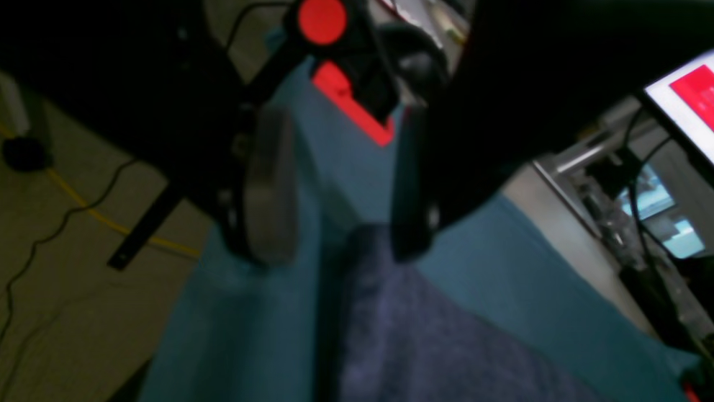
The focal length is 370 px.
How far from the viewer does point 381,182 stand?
0.659 ft

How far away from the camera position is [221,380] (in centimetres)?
8.7

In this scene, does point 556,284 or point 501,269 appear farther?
point 556,284

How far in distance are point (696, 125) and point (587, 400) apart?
621 millimetres

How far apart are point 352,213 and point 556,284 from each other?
10.22 inches

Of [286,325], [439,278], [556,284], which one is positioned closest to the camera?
[286,325]

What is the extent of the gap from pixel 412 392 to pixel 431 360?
1.9 centimetres

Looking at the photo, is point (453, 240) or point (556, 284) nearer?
point (453, 240)

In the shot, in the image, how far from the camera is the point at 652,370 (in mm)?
437

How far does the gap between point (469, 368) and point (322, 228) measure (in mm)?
84

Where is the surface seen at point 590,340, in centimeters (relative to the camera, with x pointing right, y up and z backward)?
(18.8, -11.3, -32.3)

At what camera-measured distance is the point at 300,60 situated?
21.2 cm

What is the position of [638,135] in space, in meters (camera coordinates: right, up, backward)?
(0.538, 0.124, -0.776)

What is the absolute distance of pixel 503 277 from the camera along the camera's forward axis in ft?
0.845

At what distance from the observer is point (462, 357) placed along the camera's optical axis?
15.6 centimetres

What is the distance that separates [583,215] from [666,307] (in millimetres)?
185

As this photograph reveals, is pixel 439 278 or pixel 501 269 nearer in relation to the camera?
pixel 439 278

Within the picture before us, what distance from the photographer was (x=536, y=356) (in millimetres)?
208

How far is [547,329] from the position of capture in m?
0.262

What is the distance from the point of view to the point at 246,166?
3.22 inches

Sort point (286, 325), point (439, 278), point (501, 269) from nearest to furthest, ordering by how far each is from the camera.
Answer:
point (286, 325) → point (439, 278) → point (501, 269)

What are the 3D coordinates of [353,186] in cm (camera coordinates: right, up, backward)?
(-0.1, 0.6, -17.5)

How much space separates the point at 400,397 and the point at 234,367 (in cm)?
5.3
